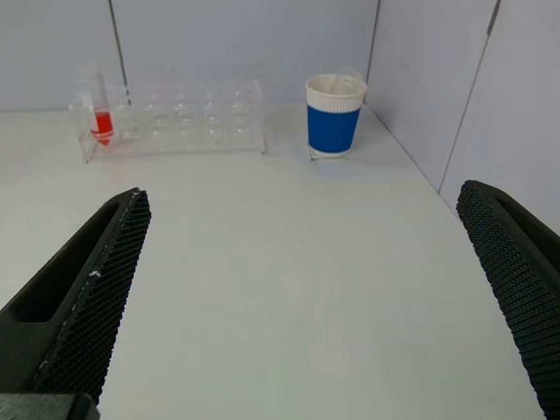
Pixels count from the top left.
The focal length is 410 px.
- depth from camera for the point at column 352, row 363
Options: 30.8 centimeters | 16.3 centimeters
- 30.8 centimeters
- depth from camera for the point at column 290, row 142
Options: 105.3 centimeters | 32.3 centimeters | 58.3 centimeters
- 58.3 centimeters
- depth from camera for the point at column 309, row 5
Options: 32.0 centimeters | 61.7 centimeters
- 61.7 centimeters
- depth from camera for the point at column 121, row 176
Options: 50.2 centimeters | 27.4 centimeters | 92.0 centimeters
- 50.2 centimeters
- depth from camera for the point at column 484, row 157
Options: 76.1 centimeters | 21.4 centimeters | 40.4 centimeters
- 40.4 centimeters
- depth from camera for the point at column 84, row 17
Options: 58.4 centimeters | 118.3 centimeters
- 58.4 centimeters
